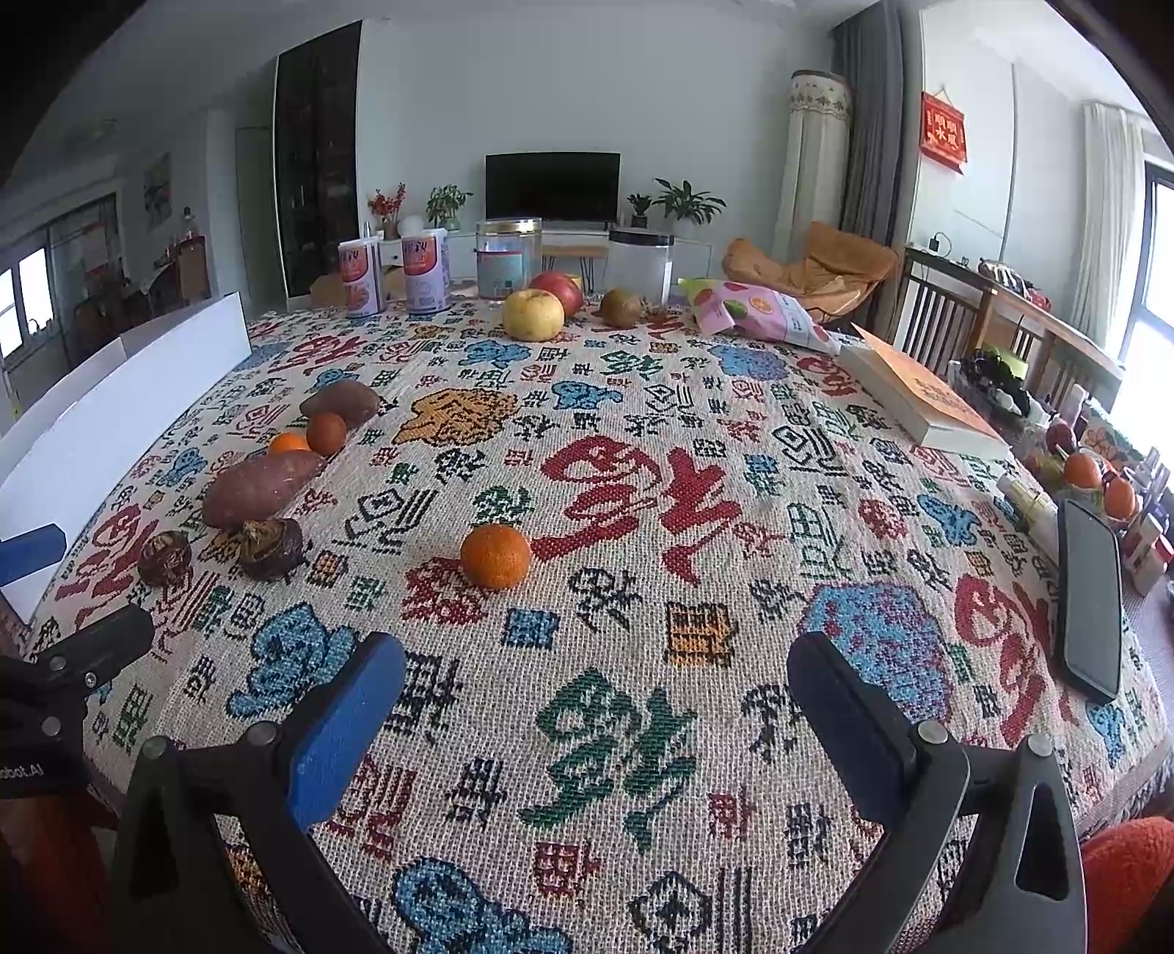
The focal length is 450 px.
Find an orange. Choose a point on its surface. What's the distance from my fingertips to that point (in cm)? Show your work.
Where the fingertips would meet: pixel (597, 629), depth ≈ 12.9 cm
Orange: pixel (495, 555), depth ≈ 19.6 cm
Forward = object depth - fingertip depth = 19.6 - 12.9 = 6.7 cm
Right of the fingertips ≈ -4.4 cm
Down from the fingertips ≈ -1.4 cm
Distance = √(forward² + right² + down²) = √(6.7² + (-4.4)² + (-1.4)²) = 8.1 cm
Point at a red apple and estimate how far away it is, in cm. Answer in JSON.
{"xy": [556, 282], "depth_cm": 48.3}
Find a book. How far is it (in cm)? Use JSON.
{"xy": [939, 422], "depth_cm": 32.5}
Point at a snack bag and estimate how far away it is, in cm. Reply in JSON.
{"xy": [760, 312], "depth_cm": 48.8}
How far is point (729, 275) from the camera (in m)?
1.80
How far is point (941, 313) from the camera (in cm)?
146.8
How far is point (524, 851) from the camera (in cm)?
11.7
